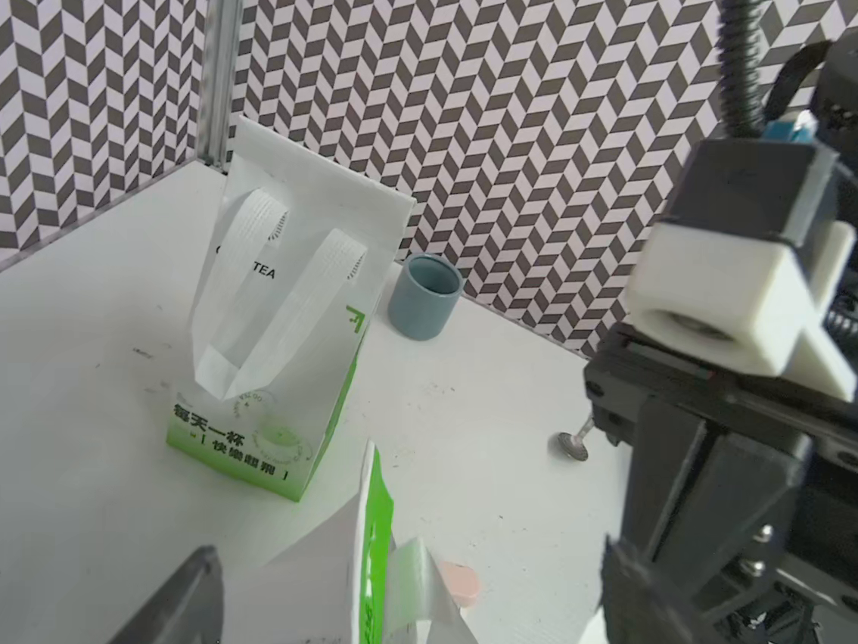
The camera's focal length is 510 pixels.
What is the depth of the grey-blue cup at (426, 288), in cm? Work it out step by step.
Actual size ≈ 10.0 cm
Edges: (404, 334), (442, 258)
Size in the image = √((442 − 404)² + (334 − 258)²) = 85 px
Depth = focal length × actual size / size in the image = 510 × 10.0 / 85 = 60.0 cm
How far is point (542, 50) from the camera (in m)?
0.596
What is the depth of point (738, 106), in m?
0.138
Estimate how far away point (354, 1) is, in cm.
63.1
